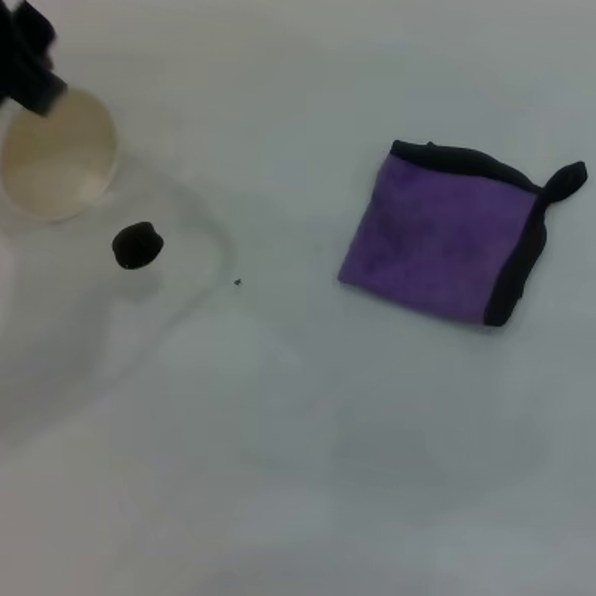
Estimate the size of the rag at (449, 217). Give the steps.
Real size ≈ 12.0 cm
Endpoints: (374, 187), (540, 254)
Apparent size = √((540 - 374)² + (254 - 187)²) = 179 px
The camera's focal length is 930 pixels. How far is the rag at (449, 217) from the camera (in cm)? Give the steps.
Distance from the camera = focal length · real size / apparent size = 930 · 12.0 / 179 = 62.3 cm
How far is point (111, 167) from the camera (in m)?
0.643
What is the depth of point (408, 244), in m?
0.593
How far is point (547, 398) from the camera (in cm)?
53.5
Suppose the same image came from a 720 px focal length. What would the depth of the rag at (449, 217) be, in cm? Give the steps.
Distance from the camera = focal length · real size / apparent size = 720 · 12.0 / 179 = 48.3 cm
